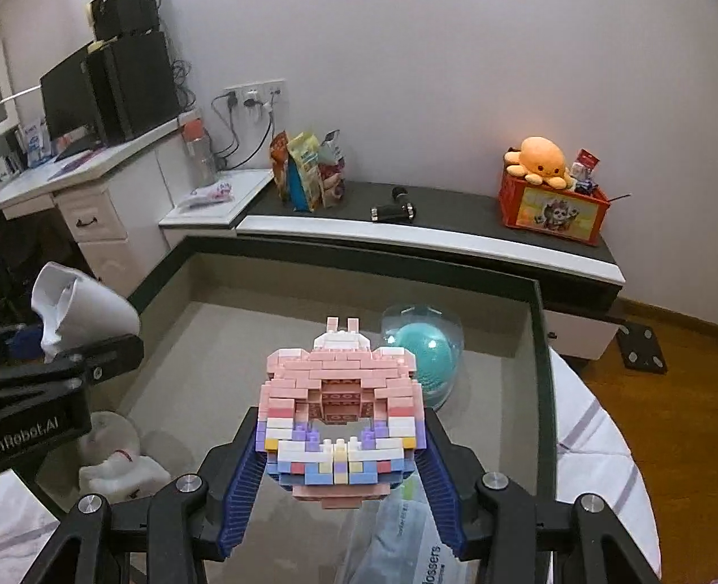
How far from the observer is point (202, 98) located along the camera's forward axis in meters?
1.082

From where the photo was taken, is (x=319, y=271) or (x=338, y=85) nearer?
(x=319, y=271)

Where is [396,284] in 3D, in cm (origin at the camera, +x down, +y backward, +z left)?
(-0.5, -24.7, -2.7)

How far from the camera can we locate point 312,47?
3.017 ft

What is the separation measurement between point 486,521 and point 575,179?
1.170 m

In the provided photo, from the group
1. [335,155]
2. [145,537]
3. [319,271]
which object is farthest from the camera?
[335,155]

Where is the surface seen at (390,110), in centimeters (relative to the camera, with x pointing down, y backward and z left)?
(-59.4, -102.6, -10.8)

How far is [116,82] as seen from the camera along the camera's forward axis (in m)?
0.741

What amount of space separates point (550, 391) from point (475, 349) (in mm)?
90

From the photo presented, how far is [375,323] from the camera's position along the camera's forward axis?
25.7 cm

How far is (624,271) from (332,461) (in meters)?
1.553

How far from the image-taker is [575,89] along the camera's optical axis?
0.811m

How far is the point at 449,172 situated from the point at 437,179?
48mm

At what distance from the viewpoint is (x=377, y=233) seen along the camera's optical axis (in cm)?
93.5

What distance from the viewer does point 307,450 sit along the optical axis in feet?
0.284

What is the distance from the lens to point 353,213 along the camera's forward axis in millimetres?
1023

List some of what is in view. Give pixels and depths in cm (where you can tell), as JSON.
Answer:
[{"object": "striped white cloth", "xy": [595, 451], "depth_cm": 17.3}, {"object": "clear shell", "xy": [422, 358]}, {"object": "pastel brick-built model", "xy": [340, 415], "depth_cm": 10.3}]

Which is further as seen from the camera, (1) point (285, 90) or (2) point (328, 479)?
(1) point (285, 90)
